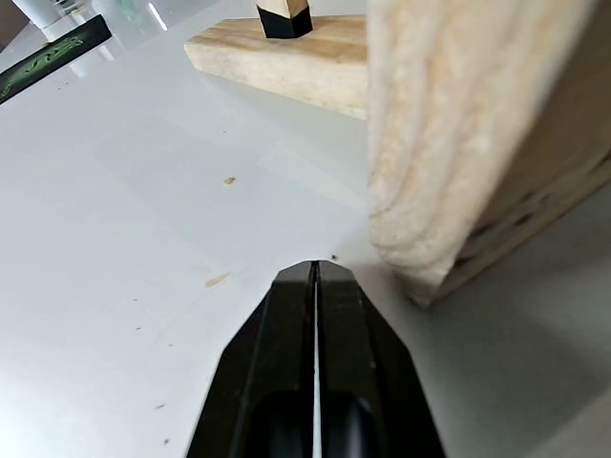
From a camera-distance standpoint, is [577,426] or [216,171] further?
[216,171]

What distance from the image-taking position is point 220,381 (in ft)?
0.19

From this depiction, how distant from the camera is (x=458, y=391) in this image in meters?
0.08

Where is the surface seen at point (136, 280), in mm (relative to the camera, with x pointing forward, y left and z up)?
(123, 74, -13)

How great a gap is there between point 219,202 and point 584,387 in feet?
0.47

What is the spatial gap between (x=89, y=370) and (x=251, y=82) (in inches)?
7.33

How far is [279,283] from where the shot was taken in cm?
7.6

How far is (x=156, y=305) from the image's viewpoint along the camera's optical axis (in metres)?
0.11

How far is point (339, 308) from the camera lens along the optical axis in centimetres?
6.8

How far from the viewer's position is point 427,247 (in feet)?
0.26

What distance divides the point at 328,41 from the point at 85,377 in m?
0.19

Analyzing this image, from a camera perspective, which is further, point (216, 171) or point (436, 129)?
point (216, 171)

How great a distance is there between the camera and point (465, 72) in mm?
53

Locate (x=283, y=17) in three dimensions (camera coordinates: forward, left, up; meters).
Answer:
(0.164, 0.016, 0.132)

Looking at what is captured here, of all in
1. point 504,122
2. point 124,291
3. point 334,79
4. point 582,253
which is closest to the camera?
point 504,122

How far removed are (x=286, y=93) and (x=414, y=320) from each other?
15.4cm

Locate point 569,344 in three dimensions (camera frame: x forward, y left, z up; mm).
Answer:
(79, -71, -26)

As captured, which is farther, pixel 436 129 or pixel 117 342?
pixel 117 342

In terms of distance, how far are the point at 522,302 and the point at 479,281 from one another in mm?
12

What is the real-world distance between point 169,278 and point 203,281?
1.7cm

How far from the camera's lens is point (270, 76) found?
178mm

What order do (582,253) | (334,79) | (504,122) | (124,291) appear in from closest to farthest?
(504,122), (582,253), (124,291), (334,79)

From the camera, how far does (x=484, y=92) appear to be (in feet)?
0.17
